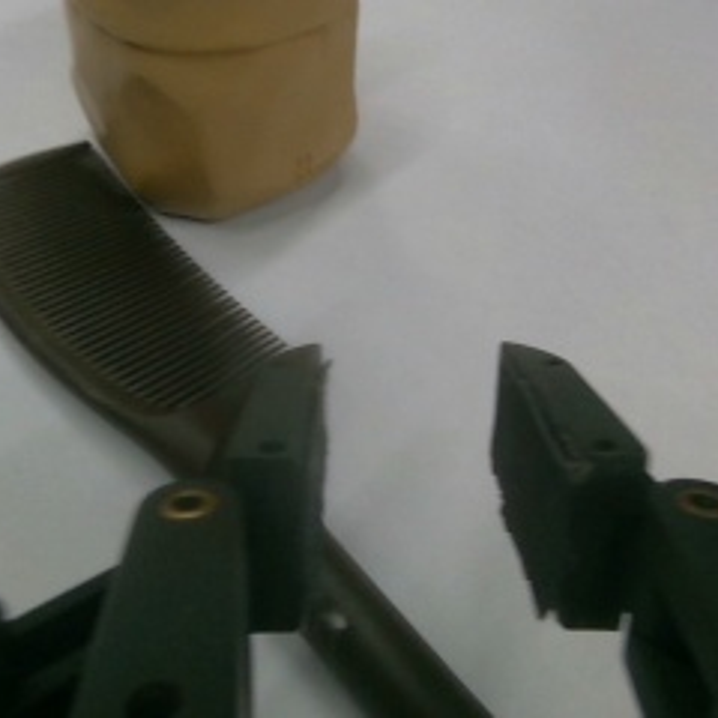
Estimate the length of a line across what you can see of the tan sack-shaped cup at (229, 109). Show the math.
Real span: about 7.7 cm
Endpoints: (85, 109), (354, 109)
Span in the image = 354 - 85 = 269 px
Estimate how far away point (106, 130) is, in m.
0.179
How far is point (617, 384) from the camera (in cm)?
19.5
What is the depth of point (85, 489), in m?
0.150
